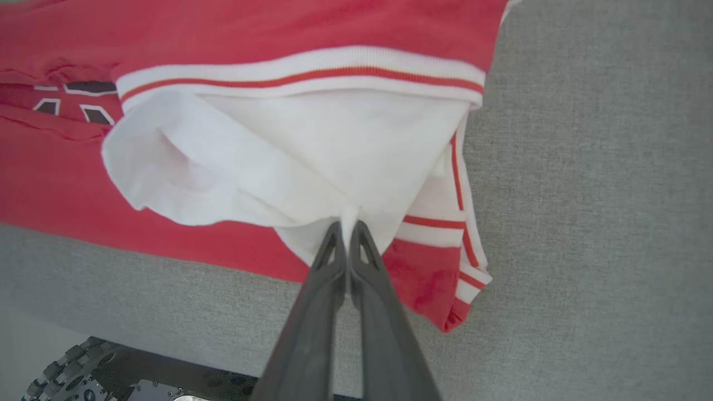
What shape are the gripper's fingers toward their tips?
Narrow and tapered
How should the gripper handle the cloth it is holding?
Keep a gentle but firm pinch on the cloth and move it slowly so it doesn't slip or bunch up.
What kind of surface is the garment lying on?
It is lying on a flat, grey surface that looks like woven fabric.
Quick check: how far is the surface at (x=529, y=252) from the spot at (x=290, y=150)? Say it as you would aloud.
one hundred thirty millimetres
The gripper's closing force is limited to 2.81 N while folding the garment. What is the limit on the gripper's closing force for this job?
The closing force is limited to 2.81 N.
